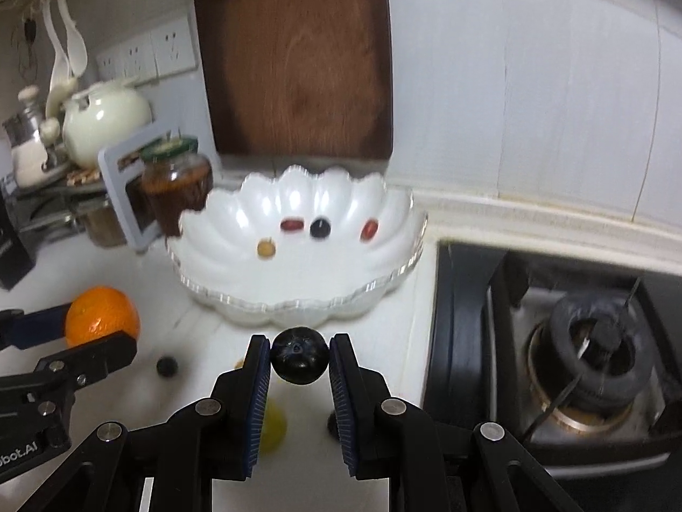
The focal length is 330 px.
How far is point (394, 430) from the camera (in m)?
0.068
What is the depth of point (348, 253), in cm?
40.0
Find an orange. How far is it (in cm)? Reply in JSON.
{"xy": [103, 317], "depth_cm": 14.1}
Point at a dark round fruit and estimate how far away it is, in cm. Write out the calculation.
Position in the image: (297, 354)
Opposite edges: (299, 326), (299, 385)
Size in the image = 385 - 326 = 59 px
Physical size: about 2.2 cm
Distance from the camera = focal length * physical size / size in the image = 330 * 2.2 / 59 = 12.3 cm
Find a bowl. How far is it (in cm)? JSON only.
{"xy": [235, 216], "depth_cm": 44.7}
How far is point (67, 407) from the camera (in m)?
0.092
